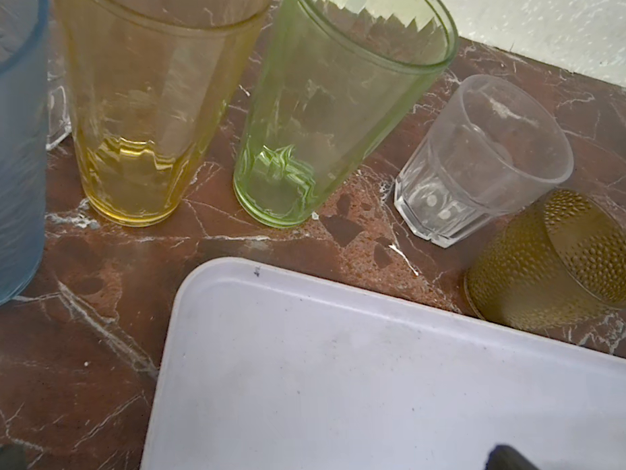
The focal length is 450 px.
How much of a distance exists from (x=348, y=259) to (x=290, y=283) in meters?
0.055

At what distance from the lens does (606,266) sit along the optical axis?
1.001 ft

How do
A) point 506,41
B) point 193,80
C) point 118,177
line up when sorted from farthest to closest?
1. point 506,41
2. point 118,177
3. point 193,80

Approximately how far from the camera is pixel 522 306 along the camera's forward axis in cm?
30.2

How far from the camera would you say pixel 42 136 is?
0.495 ft

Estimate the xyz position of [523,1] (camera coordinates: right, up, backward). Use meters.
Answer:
(0.244, 0.260, -0.560)

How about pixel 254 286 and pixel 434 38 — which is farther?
pixel 254 286

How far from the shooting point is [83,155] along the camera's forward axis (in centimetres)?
21.1

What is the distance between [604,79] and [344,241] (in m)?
0.579

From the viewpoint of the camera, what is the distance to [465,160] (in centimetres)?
29.0

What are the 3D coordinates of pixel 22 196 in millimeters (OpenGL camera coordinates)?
(-108, 13, -156)

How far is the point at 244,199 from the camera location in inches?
11.36

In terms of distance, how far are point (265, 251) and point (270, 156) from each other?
0.209 ft

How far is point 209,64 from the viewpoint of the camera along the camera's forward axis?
16.5 centimetres

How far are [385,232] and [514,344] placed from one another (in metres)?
0.109

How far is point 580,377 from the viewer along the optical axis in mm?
342

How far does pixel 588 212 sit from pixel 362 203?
0.142 metres

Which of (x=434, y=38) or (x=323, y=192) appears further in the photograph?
(x=323, y=192)

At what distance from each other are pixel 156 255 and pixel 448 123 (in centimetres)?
19.5

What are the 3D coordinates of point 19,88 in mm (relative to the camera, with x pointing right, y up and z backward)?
(-82, 38, -117)

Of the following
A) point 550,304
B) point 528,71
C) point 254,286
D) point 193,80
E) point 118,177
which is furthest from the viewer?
point 528,71

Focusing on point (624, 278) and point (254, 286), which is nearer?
point (254, 286)

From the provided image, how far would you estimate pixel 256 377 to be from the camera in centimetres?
24.1
